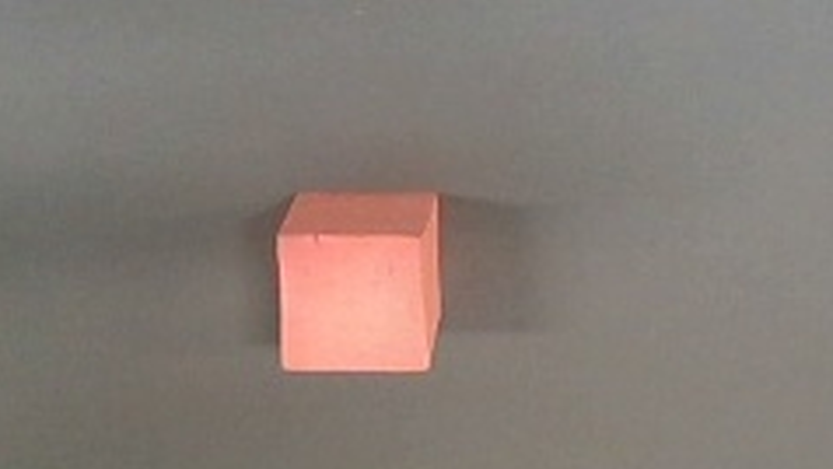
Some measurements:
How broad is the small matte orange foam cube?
6.5 centimeters
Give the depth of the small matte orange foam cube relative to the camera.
56.0 centimeters
